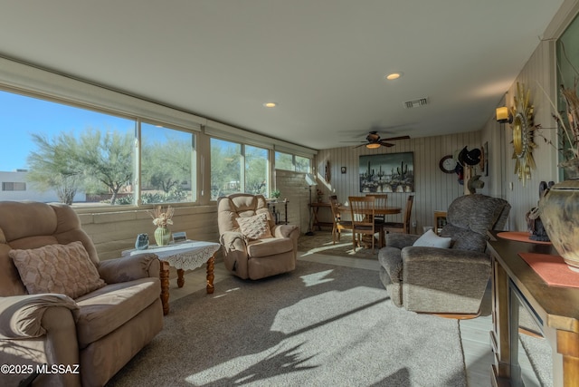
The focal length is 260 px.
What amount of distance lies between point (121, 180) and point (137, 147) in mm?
462

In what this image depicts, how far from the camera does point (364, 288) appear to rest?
9.51 feet

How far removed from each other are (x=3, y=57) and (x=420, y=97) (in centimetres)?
425

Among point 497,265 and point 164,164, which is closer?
point 497,265

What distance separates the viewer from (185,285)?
3164 millimetres

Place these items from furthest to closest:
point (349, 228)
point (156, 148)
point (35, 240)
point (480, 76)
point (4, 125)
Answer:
1. point (349, 228)
2. point (156, 148)
3. point (480, 76)
4. point (4, 125)
5. point (35, 240)

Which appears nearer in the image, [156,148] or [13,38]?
[13,38]

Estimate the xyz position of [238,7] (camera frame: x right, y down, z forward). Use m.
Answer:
(-0.33, -1.19, 1.65)

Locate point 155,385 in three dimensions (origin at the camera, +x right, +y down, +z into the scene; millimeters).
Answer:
(-784, 1119, 1496)

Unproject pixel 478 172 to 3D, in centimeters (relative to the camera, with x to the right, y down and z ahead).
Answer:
(388, -43, 528)

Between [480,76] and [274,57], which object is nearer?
[274,57]

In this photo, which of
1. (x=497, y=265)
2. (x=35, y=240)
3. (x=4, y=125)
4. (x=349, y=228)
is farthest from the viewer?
(x=349, y=228)

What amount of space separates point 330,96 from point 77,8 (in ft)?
8.14

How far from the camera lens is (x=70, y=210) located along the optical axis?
7.07 ft

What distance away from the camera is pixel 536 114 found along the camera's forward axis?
7.30 feet

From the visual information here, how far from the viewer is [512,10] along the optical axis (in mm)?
1719

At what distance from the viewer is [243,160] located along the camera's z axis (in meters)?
4.98

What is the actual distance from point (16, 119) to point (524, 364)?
417 centimetres

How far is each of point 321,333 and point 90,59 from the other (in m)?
3.03

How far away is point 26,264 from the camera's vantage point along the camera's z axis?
160cm

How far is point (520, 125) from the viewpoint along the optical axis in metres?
2.49

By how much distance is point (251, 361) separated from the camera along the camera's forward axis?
170 cm

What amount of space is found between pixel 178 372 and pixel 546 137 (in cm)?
316
